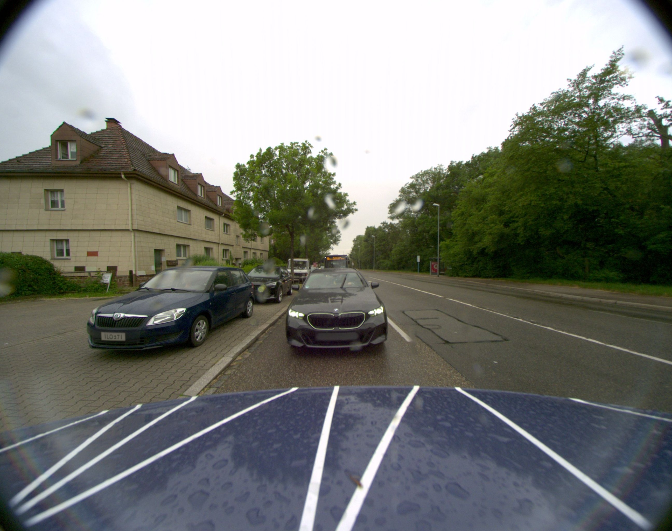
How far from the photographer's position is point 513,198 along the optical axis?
17891mm

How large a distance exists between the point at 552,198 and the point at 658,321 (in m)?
10.5

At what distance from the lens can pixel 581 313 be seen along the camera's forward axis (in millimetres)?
7670

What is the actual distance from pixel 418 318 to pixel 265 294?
5.40 metres

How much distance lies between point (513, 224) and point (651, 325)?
1719 cm

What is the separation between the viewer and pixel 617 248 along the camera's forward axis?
13.4m

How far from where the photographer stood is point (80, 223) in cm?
1262

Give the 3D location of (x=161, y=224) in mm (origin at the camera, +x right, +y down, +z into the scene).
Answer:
(-10990, -2745, 14717)

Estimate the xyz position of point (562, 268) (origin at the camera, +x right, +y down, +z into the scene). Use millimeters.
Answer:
(18038, 9, 18859)

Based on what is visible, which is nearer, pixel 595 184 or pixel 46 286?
pixel 46 286

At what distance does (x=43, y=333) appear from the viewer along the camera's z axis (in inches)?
218

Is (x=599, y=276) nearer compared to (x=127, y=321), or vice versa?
(x=127, y=321)

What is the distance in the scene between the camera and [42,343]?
488cm

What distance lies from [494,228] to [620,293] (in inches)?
371

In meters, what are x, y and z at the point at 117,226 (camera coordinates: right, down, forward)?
(-11.84, -2.21, 12.71)

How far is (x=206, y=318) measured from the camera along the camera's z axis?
4547 millimetres

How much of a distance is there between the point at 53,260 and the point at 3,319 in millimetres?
8393

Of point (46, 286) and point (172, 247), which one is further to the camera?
point (172, 247)

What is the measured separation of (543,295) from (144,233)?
22.9 meters

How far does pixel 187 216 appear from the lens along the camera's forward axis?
17.8 m

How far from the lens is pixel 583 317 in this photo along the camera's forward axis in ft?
23.7

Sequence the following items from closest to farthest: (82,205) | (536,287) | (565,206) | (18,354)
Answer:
(18,354) → (82,205) → (565,206) → (536,287)

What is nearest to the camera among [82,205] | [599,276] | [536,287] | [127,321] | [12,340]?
[127,321]
